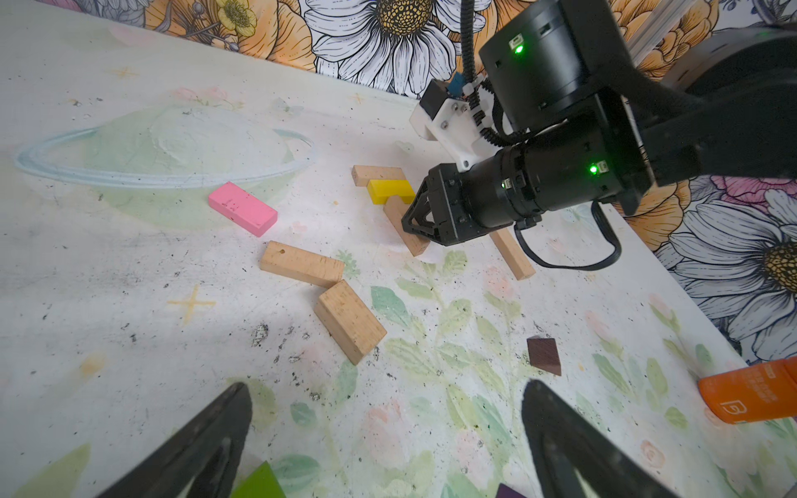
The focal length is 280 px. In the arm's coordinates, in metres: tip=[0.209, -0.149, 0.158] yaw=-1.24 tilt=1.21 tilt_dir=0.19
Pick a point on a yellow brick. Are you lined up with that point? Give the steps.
Yellow brick: at (383, 189)
Spot straight below the gripper: (315, 455)
Gap right in the image ≈ 0.044 m
Gap up in the image ≈ 0.268 m
Image right, in the arm's axes = (cos(yaw), sin(yaw)) = (cos(-1.24), sin(-1.24)) = (0.325, -0.946)
Image up, in the arm's axes = (-sin(yaw), cos(yaw)) = (0.946, 0.325)
Move = gap right * image right + gap up * image up = 0.044 * (0.325, -0.946) + 0.268 * (0.946, 0.325) = (0.268, 0.045) m
Goal = tip + move = (0.209, -0.149) + (0.268, 0.045) = (0.477, -0.104) m
Length of the move = sqrt(0.268^2 + 0.045^2) = 0.272 m
Lined up (within 0.02 m)? 0.272 >= 0.02, so no
